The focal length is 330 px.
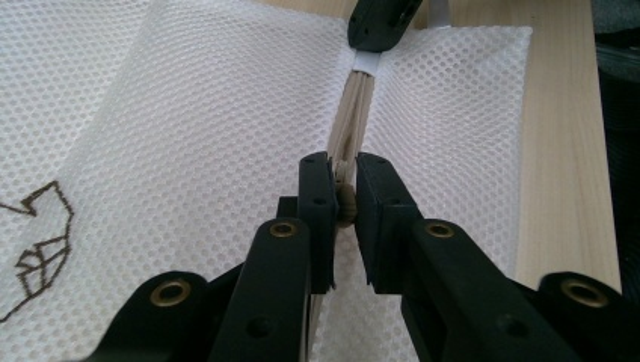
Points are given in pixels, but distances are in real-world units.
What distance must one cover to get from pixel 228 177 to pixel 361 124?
0.065 m

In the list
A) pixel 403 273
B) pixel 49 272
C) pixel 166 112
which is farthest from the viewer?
pixel 166 112

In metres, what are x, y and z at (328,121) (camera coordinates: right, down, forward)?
(0.004, -0.028, 0.154)

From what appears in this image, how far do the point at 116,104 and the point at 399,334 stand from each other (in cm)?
15.9

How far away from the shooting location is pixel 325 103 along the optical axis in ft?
0.520

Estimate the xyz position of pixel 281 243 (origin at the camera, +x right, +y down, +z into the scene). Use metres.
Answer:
(-0.008, 0.013, 0.068)

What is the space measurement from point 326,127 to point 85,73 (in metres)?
0.123

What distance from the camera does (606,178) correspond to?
0.152 m

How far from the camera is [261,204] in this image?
0.450ft

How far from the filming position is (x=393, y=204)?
7.6 centimetres

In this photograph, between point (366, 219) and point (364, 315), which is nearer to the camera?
point (366, 219)

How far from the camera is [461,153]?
0.150m

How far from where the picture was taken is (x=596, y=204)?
0.146 m

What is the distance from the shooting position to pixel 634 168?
0.524 ft

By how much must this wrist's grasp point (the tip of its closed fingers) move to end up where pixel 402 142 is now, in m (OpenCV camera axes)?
(0.028, -0.020, 0.038)

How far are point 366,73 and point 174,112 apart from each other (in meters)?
0.095

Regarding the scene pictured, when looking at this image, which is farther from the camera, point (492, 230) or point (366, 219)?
point (492, 230)

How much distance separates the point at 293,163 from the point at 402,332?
0.263 ft

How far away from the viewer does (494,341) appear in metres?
0.046

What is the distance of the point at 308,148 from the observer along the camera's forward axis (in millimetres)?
148

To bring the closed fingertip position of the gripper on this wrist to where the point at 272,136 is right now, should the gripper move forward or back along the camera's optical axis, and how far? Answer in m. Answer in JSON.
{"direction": "forward", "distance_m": 0.039}

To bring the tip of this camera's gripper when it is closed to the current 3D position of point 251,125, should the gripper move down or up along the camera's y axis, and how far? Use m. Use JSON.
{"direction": "up", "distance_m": 0.028}

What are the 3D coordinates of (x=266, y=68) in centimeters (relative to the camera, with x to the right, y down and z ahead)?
(-2.7, -5.7, 16.6)

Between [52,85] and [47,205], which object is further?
[52,85]

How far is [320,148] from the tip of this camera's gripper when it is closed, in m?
0.042

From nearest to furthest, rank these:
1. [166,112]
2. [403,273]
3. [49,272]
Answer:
[403,273], [49,272], [166,112]

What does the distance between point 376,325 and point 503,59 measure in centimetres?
14.3
